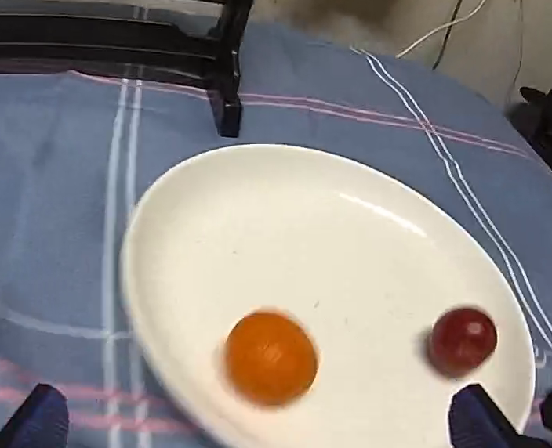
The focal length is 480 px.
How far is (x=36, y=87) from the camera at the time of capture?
378 millimetres

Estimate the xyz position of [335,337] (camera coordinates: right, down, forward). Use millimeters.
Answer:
(35, 65, 269)

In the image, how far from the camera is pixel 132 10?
21.89 inches

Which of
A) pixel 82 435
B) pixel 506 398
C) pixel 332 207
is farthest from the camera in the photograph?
pixel 332 207

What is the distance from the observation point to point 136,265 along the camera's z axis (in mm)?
228

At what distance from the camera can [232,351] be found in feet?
0.680

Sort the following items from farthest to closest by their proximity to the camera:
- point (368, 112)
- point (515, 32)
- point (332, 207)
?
point (515, 32), point (368, 112), point (332, 207)

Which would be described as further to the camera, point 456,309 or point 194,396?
point 456,309

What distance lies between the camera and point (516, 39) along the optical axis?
1.182 meters

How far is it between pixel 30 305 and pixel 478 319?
24.9 cm

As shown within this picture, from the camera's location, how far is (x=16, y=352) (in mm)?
200

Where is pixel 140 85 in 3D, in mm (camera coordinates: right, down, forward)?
(-126, -132, 430)

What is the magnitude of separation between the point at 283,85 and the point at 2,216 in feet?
1.051

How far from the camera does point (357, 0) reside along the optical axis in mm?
1064

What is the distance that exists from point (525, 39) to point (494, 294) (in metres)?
1.195

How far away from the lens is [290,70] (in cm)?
52.4

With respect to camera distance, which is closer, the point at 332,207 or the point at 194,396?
the point at 194,396

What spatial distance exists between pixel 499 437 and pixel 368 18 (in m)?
1.168

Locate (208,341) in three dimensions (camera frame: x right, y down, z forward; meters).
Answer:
(-0.034, 0.060, 0.240)

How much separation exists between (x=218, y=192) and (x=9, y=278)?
14.2cm

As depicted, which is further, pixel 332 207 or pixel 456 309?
pixel 332 207

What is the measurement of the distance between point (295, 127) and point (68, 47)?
0.724ft

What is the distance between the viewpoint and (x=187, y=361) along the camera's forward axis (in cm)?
21.9
